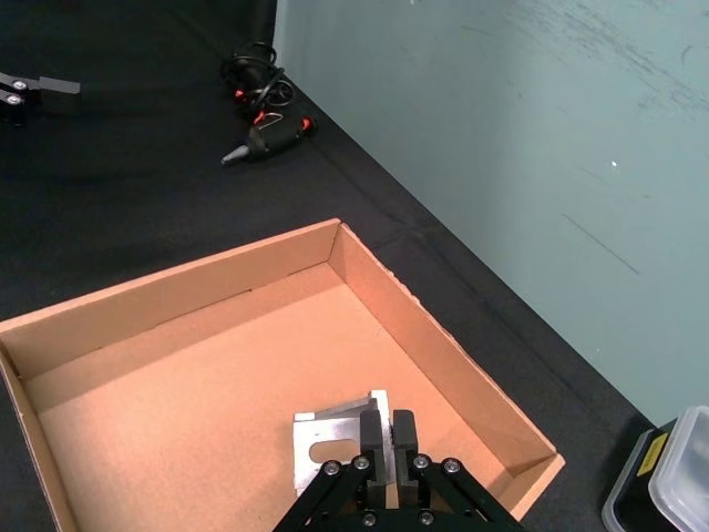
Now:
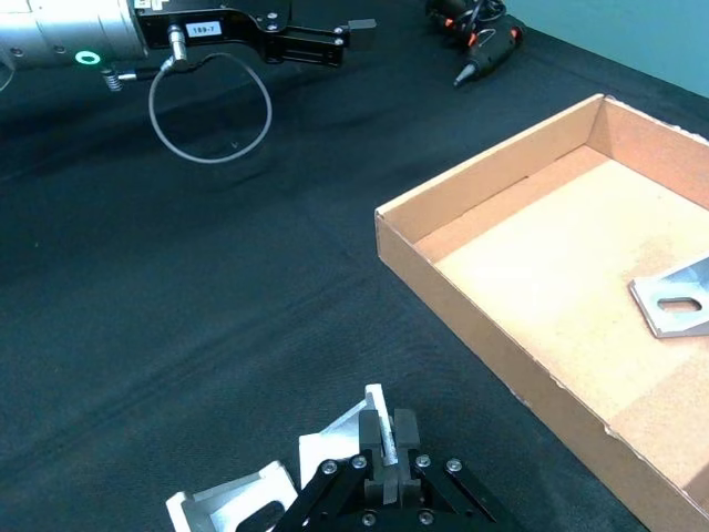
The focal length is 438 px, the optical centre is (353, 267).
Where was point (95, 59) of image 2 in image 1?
out of view
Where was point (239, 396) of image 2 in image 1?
out of view
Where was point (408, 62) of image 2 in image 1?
[188, 122]
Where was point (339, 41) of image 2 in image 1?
[16, 99]
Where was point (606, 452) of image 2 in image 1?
out of view
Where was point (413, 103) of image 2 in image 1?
[169, 172]
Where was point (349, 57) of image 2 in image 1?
[124, 97]
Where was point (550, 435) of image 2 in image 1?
out of view
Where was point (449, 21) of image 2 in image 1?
[239, 93]
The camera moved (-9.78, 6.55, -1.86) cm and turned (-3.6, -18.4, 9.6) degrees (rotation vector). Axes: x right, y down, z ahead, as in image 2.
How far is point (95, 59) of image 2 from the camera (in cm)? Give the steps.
In image 1: out of view, so can't triangulate
Estimated depth ≈ 26.8 cm
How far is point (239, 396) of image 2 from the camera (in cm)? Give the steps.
In image 1: out of view, so can't triangulate
Estimated depth ≈ 22.4 cm
